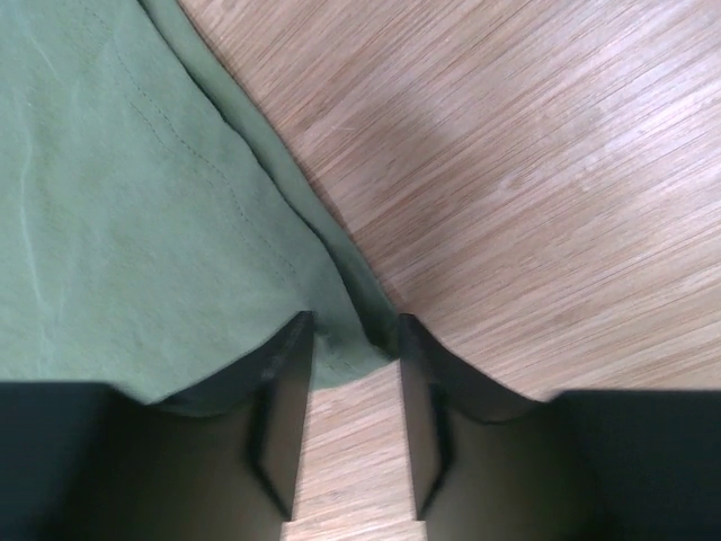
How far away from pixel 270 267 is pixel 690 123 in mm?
130

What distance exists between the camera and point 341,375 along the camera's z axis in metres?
0.16

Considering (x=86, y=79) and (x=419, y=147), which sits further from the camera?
(x=86, y=79)

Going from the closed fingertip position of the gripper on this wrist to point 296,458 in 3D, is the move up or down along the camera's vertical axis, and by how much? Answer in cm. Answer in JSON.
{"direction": "down", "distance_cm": 3.1}

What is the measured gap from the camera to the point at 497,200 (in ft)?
0.42

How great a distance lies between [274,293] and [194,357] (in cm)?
5.4

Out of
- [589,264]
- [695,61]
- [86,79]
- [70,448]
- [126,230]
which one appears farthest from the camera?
[126,230]

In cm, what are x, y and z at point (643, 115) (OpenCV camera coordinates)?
(7.2, -3.9, 11.1)

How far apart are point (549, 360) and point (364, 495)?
10.5 centimetres

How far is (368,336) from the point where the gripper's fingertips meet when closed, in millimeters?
9

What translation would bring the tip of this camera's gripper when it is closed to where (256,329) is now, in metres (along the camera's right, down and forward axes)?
(-0.039, 0.005, 0.023)

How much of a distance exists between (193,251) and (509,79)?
0.12m

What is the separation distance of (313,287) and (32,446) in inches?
4.92

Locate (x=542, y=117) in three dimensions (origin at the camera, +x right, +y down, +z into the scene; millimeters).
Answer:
(48, -41, 117)

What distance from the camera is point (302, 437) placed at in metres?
0.13

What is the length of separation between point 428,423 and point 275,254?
90 millimetres

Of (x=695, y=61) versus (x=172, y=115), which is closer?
(x=695, y=61)

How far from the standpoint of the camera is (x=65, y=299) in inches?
7.67

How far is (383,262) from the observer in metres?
0.15

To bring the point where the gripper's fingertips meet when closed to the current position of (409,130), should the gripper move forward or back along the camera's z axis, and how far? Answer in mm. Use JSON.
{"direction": "back", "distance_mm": 22}

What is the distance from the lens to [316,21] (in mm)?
123

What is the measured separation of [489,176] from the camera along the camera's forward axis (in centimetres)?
12.7

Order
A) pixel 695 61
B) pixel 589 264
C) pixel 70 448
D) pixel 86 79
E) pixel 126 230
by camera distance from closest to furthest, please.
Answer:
pixel 70 448 → pixel 695 61 → pixel 589 264 → pixel 86 79 → pixel 126 230

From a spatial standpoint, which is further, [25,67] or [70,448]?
[25,67]

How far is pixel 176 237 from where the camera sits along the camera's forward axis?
165 millimetres

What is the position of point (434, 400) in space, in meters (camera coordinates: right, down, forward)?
(0.013, 0.023, 0.078)

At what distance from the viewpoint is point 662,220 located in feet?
0.39
